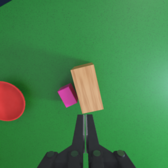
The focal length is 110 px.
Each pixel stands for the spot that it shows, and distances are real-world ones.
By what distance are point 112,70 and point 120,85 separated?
1.91 inches

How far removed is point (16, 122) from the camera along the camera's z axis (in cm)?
34.0

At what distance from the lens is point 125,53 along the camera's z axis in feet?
0.94

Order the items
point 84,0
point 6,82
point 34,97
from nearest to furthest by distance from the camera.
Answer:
point 84,0
point 6,82
point 34,97

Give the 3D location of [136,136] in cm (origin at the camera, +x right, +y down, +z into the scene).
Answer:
(16.1, 16.0, 34.3)

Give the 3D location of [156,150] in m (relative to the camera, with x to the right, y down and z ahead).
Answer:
(0.228, 0.210, 0.354)

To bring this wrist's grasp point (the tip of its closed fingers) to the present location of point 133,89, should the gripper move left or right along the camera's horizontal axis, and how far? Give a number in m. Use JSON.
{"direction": "right", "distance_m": 0.135}

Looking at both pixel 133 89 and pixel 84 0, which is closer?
pixel 84 0

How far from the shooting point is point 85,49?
0.28 m

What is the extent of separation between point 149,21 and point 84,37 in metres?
0.16

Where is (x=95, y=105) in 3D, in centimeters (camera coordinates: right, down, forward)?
(2.4, 4.5, 24.0)

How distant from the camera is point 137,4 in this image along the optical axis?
0.26 metres

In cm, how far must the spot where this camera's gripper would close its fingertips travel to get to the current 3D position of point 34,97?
24.0

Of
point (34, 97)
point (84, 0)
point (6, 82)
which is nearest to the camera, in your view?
point (84, 0)

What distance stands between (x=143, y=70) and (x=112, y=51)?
0.10m

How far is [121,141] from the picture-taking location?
0.35 meters

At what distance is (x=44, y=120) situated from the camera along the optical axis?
336 mm

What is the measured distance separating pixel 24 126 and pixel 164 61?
430 mm

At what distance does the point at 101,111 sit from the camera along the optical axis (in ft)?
1.07

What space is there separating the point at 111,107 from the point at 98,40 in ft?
0.61

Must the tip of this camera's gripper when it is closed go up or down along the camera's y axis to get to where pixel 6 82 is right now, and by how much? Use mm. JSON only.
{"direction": "up", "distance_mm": 45}

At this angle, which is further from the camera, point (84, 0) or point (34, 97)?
point (34, 97)

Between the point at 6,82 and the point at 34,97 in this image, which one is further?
the point at 34,97

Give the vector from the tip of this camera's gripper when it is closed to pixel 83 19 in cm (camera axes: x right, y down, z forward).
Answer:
(-0.2, -19.6, 14.4)

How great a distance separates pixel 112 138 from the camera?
0.35 metres

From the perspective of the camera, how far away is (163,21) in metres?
0.27

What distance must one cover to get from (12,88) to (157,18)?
1.330ft
